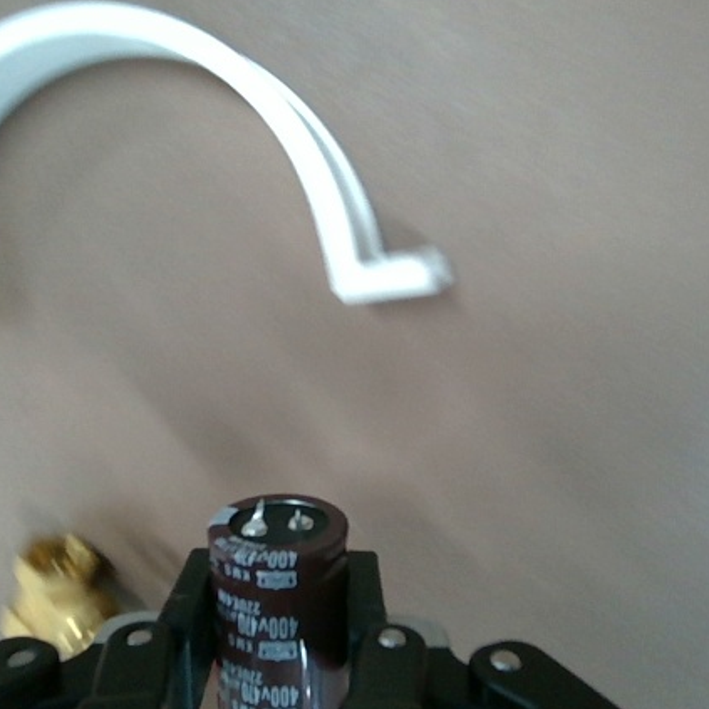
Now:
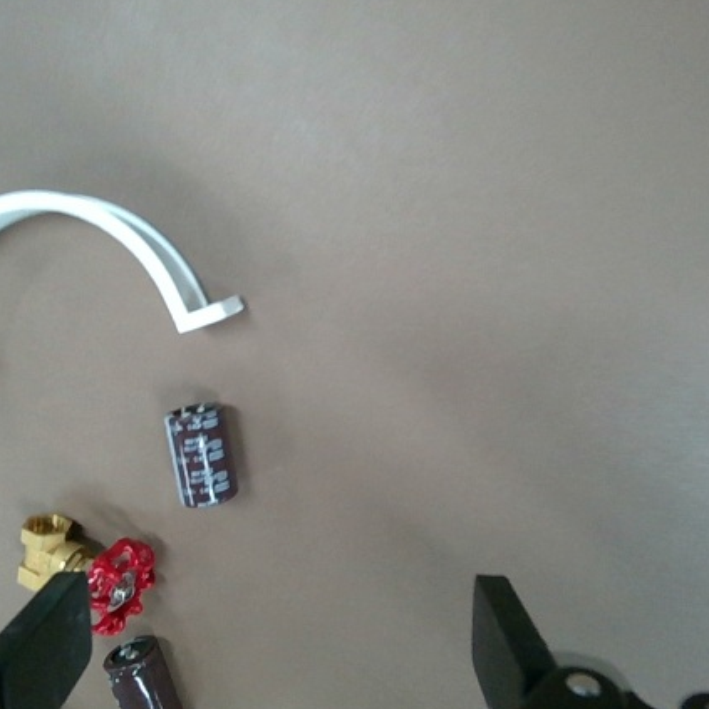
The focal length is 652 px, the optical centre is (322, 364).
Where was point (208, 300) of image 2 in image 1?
[385, 248]
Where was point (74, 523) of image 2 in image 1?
[100, 559]
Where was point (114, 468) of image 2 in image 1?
[174, 489]
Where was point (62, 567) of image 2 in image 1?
[72, 625]
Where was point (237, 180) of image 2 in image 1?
[479, 43]
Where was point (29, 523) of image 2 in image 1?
[30, 547]
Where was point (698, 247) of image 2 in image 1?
out of view
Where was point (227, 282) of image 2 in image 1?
[422, 223]
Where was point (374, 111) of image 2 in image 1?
out of view
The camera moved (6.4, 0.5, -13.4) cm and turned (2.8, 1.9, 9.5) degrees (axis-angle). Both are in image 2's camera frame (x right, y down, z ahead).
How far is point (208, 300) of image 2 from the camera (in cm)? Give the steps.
In image 1: (385, 248)
Lens distortion: small
Without the rotation = (385, 248) rotated by (-2.8, -1.9, -9.5) degrees = (346, 274)
Shift in x = 346 - 208 = 138 px
Pixels from centre = 346 - 322 = 24 px
Depth = (focal length · move right - pixels from centre · move ahead) / shift = (652 · 6.4 - 24 · (-13.4)) / 138 = (4172.8 - (-321.6)) / 138 = 4494.4 / 138 = 32.6 cm
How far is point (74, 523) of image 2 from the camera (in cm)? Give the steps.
In image 1: (100, 559)
Lens distortion: small
Without the rotation = (100, 559) rotated by (-2.8, -1.9, -9.5) degrees = (111, 634)
Shift in y = 634 - 523 = 111 px
Pixels from centre = 634 - 364 = 270 px
Depth = (focal length · move down - pixels from centre · move ahead) / shift = (652 · 0.5 - 270 · (-13.4)) / 111 = (326 - (-3618)) / 111 = 3944 / 111 = 35.5 cm
